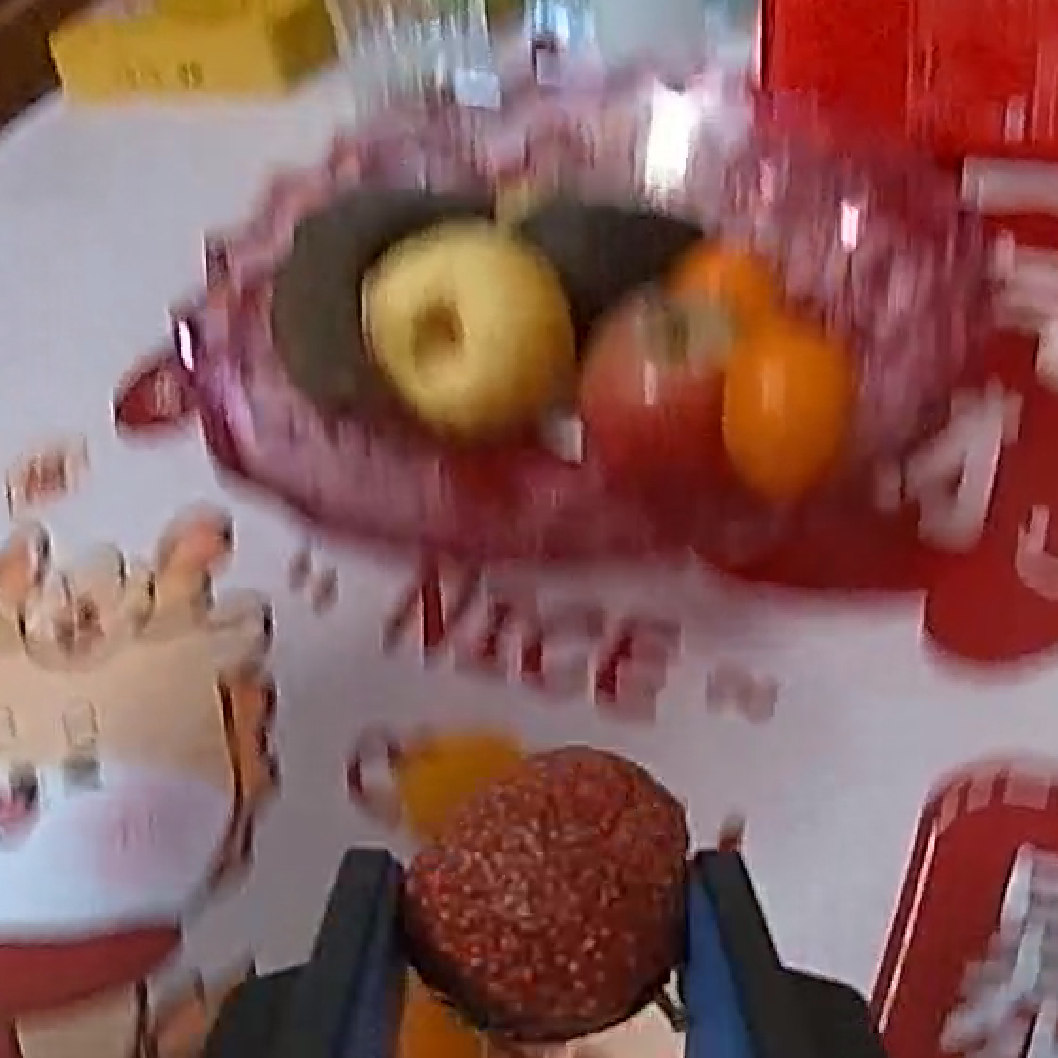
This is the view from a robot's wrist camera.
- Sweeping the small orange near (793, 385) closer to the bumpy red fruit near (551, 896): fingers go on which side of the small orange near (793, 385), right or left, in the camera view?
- right
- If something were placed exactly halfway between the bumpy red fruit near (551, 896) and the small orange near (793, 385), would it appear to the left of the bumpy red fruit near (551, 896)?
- no
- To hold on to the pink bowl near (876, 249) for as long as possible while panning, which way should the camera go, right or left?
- right
